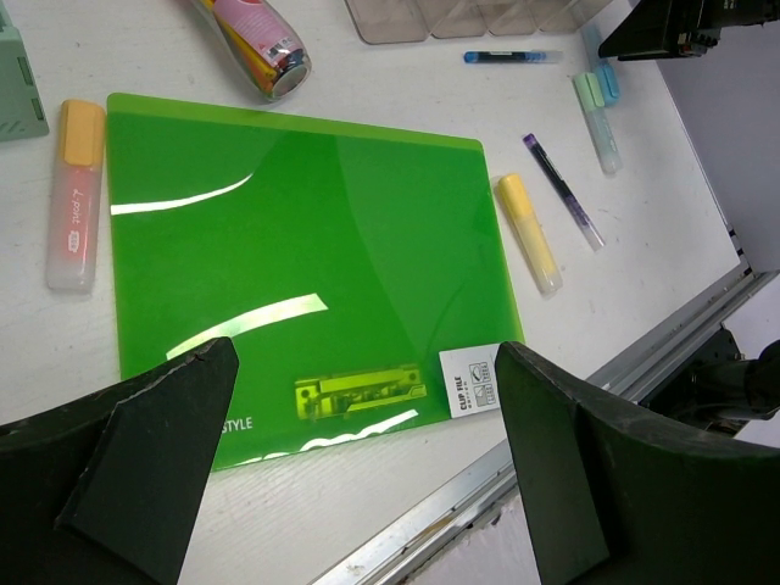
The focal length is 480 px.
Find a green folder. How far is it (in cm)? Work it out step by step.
Pixel: (329, 244)
Edges: (306, 118), (326, 445)
Span in pixels = √((326 - 306)² + (445 - 118)²) = 328 px
Physical span ≈ 24.7 cm
Depth = focal length · physical span / span in pixels = 480 · 24.7 / 328 = 36.1 cm
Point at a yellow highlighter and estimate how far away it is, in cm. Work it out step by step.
Pixel: (513, 194)
Edges: (505, 176), (554, 292)
Span in pixels = √((554 - 505)² + (292 - 176)²) = 126 px
Physical span ≈ 11.8 cm
Depth = focal length · physical span / span in pixels = 480 · 11.8 / 126 = 45.0 cm
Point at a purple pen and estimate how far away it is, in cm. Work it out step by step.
Pixel: (591, 234)
Edges: (528, 135), (600, 248)
Span in pixels = √((600 - 528)² + (248 - 135)²) = 134 px
Physical span ≈ 14.2 cm
Depth = focal length · physical span / span in pixels = 480 · 14.2 / 134 = 50.9 cm
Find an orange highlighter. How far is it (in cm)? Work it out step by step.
Pixel: (82, 118)
Edges: (68, 291), (82, 101)
Span in pixels = √((82 - 68)² + (291 - 101)²) = 191 px
Physical span ≈ 11.6 cm
Depth = focal length · physical span / span in pixels = 480 · 11.6 / 191 = 29.2 cm
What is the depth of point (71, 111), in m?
0.28
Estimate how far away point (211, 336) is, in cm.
30.8
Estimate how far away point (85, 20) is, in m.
0.31
